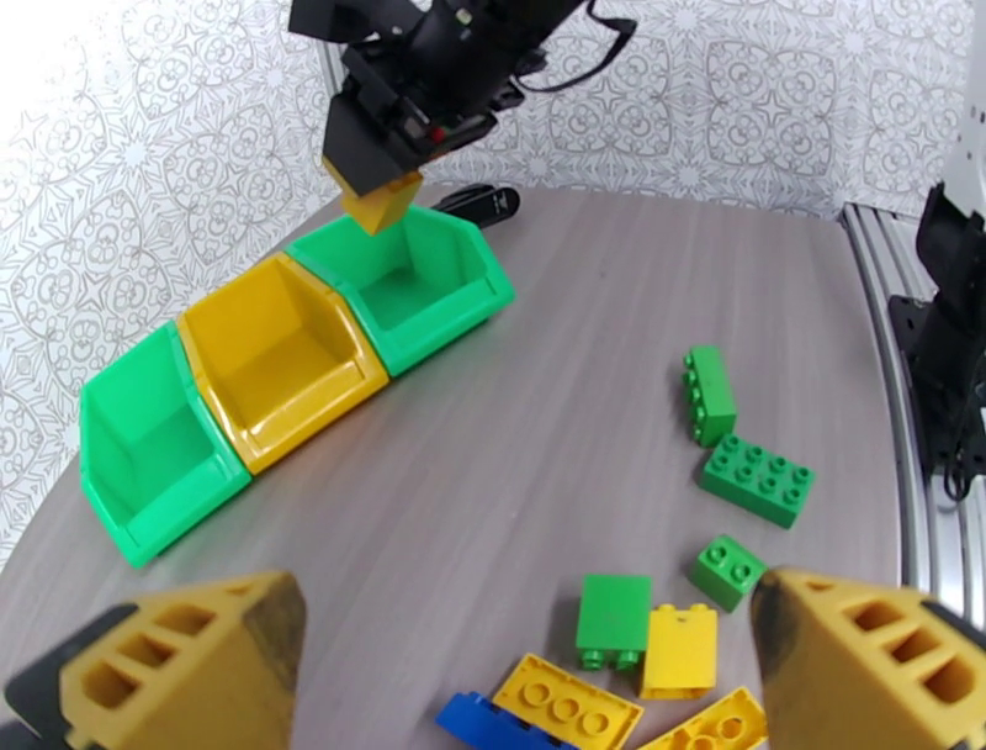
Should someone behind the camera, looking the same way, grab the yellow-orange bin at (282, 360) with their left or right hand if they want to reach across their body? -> Right
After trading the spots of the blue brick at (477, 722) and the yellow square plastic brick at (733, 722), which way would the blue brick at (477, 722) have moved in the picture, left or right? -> Right
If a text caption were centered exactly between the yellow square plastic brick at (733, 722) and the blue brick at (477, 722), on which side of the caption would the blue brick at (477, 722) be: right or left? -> Left
